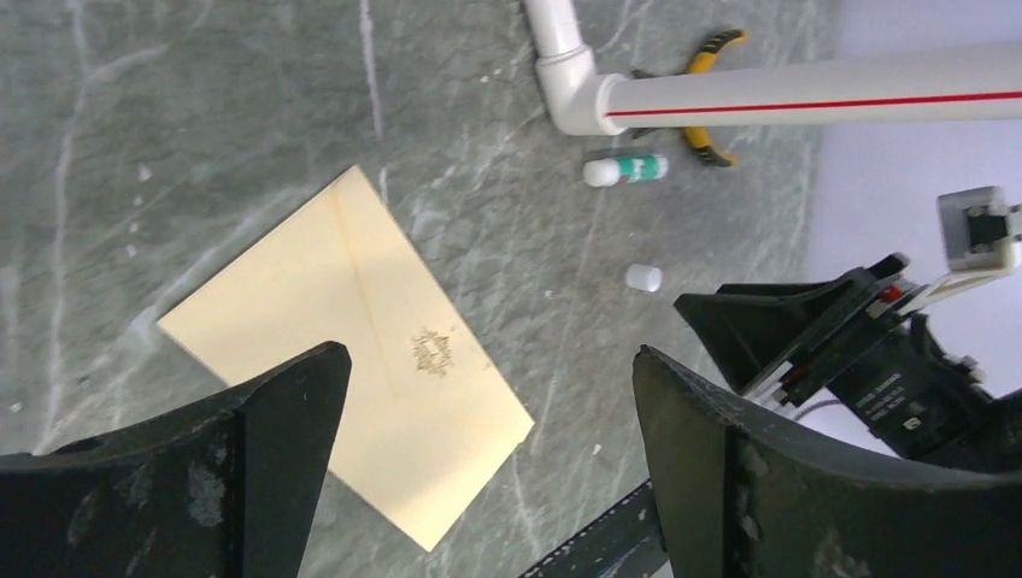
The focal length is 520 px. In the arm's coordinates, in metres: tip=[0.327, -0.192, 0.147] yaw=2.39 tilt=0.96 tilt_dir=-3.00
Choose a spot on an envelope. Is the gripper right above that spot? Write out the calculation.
Envelope: pixel (332, 282)
Going straight down, the gripper lands at: (309, 286)
Offset right in the picture ≈ 0.012 m
Offset up in the picture ≈ 0.000 m
Picture right, in the arm's axes = (cos(yaw), sin(yaw)) = (cos(2.39), sin(2.39)) = (-0.731, 0.683)
Picture up, in the arm's axes = (-sin(yaw), cos(yaw)) = (-0.683, -0.731)
Move = offset right × picture right + offset up × picture up = 0.012 × (-0.731, 0.683) + 0.000 × (-0.683, -0.731) = (-0.009, 0.008) m
New position = tip + move = (0.327, -0.192) + (-0.009, 0.008) = (0.318, -0.184) m
Distance to move = √((-0.009)² + 0.008²) = 0.012 m
Lined up (within 0.02 m)? 0.012 < 0.02, so yes
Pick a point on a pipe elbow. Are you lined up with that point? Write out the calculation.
Pipe elbow: pixel (576, 89)
Going straight down, the gripper lands at: (309, 286)
Offset right in the picture ≈ 0.146 m
Offset up in the picture ≈ 0.103 m
Picture right, in the arm's axes = (cos(yaw), sin(yaw)) = (cos(2.39), sin(2.39)) = (-0.731, 0.683)
Picture up, in the arm's axes = (-sin(yaw), cos(yaw)) = (-0.683, -0.731)
Move = offset right × picture right + offset up × picture up = 0.146 × (-0.731, 0.683) + 0.103 × (-0.683, -0.731) = (-0.177, 0.024) m
New position = tip + move = (0.327, -0.192) + (-0.177, 0.024) = (0.150, -0.168) m
Distance to move = √((-0.177)² + 0.024²) = 0.179 m
Lined up (within 0.02 m)? 0.179 ≥ 0.02, so no
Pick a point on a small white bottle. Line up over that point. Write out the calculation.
Small white bottle: pixel (636, 167)
Going straight down, the gripper lands at: (309, 286)
Offset right in the picture ≈ 0.229 m
Offset up in the picture ≈ 0.063 m
Picture right, in the arm's axes = (cos(yaw), sin(yaw)) = (cos(2.39), sin(2.39)) = (-0.731, 0.683)
Picture up, in the arm's axes = (-sin(yaw), cos(yaw)) = (-0.683, -0.731)
Move = offset right × picture right + offset up × picture up = 0.229 × (-0.731, 0.683) + 0.063 × (-0.683, -0.731) = (-0.210, 0.110) m
New position = tip + move = (0.327, -0.192) + (-0.210, 0.110) = (0.117, -0.082) m
Distance to move = √((-0.210)² + 0.110²) = 0.237 m
Lined up before the move (within 0.02 m)? 0.237 ≥ 0.02, so no
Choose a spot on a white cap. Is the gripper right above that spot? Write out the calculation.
White cap: pixel (644, 277)
Going straight down, the gripper lands at: (309, 286)
Offset right in the picture ≈ 0.257 m
Offset up in the picture ≈ -0.020 m
Picture right, in the arm's axes = (cos(yaw), sin(yaw)) = (cos(2.39), sin(2.39)) = (-0.731, 0.683)
Picture up, in the arm's axes = (-sin(yaw), cos(yaw)) = (-0.683, -0.731)
Move = offset right × picture right + offset up × picture up = 0.257 × (-0.731, 0.683) + (-0.020) × (-0.683, -0.731) = (-0.174, 0.190) m
New position = tip + move = (0.327, -0.192) + (-0.174, 0.190) = (0.153, -0.002) m
Distance to move = √((-0.174)² + 0.190²) = 0.258 m
Lined up (within 0.02 m)? 0.258 ≥ 0.02, so no
